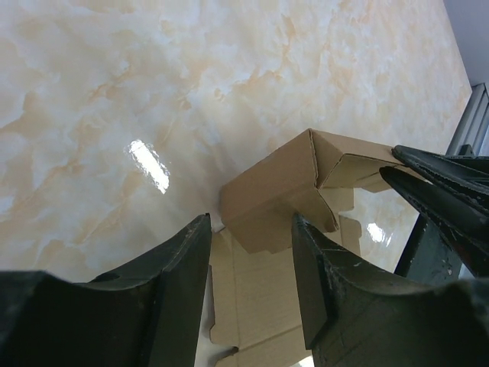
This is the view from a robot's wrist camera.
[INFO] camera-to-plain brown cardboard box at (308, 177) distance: 0.136 m
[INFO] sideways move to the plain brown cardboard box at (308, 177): right 0.026 m
